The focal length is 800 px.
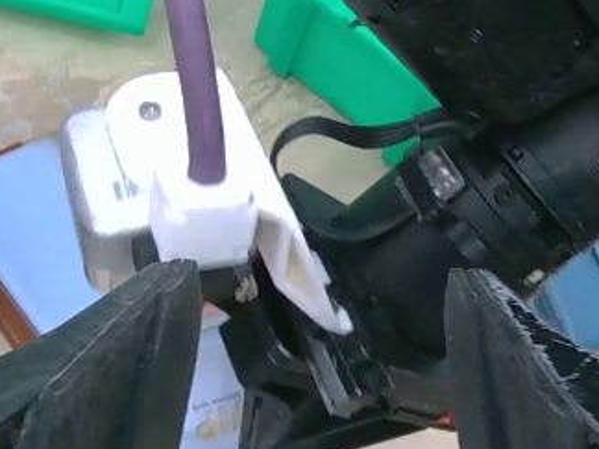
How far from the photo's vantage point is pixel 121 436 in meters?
0.11

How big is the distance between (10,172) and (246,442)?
7.31 inches

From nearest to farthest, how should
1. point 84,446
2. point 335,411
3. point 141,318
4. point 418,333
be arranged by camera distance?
point 84,446, point 141,318, point 335,411, point 418,333

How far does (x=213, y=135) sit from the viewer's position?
15.4 cm

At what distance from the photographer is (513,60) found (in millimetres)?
182

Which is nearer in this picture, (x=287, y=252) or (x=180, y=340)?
(x=180, y=340)

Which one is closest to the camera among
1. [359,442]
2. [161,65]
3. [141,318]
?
[141,318]

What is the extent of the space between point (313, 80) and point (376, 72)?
0.05 meters

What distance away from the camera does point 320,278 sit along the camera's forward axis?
0.20 meters

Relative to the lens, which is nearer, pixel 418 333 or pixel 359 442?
pixel 418 333

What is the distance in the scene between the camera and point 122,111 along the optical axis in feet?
0.61

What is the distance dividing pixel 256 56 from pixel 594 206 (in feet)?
1.02

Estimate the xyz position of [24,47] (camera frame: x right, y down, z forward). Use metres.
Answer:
(-0.152, -0.099, 0.447)

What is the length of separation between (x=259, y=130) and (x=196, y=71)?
0.32 m

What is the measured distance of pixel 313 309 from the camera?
0.20 m

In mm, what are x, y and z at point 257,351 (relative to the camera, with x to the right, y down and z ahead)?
(-11, 33, 216)

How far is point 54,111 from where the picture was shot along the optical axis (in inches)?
17.09

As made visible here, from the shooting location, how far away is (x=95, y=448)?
9.8 cm

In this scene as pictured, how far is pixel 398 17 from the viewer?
17.5 cm

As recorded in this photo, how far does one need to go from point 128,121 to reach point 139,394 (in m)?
0.08

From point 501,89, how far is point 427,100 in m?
0.23

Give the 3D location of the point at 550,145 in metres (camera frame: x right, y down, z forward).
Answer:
(0.067, -0.021, 0.207)

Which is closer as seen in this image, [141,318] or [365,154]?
[141,318]
